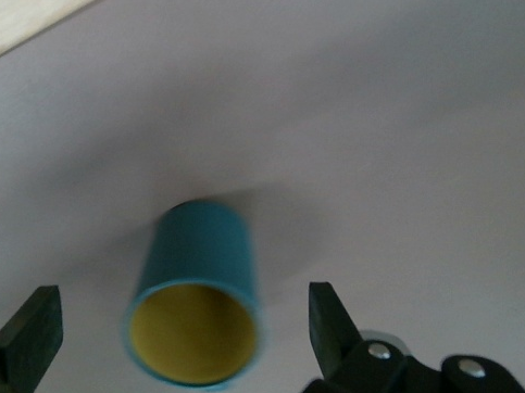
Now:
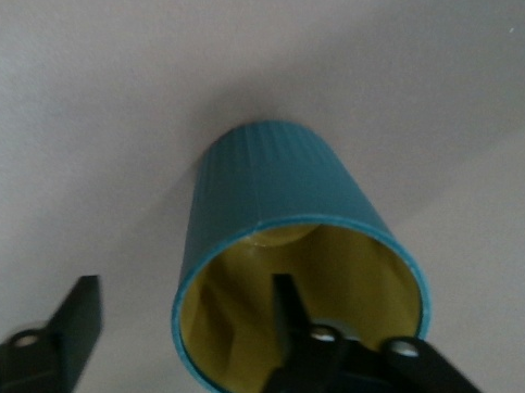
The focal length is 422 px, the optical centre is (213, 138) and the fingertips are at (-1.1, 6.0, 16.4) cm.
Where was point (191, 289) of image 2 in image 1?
[136, 308]
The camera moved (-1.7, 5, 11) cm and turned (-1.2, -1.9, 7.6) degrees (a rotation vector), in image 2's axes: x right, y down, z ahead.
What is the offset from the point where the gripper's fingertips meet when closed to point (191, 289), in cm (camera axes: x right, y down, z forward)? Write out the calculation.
In image 1: (136, 308)
Lens distortion: small
With the camera's turn undone = (136, 308) rotated by (1.2, 1.9, -7.6) degrees = (173, 305)
Shift in x = 173 − 191 = -18 px
Pixels from centre = 173 − 213 = -40 px
Depth = (focal length × move right − pixels from centre × move ahead) ÷ shift = (422 × (-1.7) − (-40) × 11) ÷ (-18) = (-717.4 − (-440)) ÷ (-18) = -277.4 ÷ (-18) = 15.4 cm
Right of the camera = (x − centre x) × depth ÷ focal length = (191 − 213) × 15.4 ÷ 422 = -0.8 cm
Down from the camera = (y − centre y) × depth ÷ focal length = (289 − 138) × 15.4 ÷ 422 = 5.5 cm
From the fingertips = (right, down, depth) − fingertips = (-0.8, 5.5, 15.4) − (-1.1, 6.0, 16.4) = (0.3, -0.5, -1.0) cm
Would closing now pinch that exact spot? yes
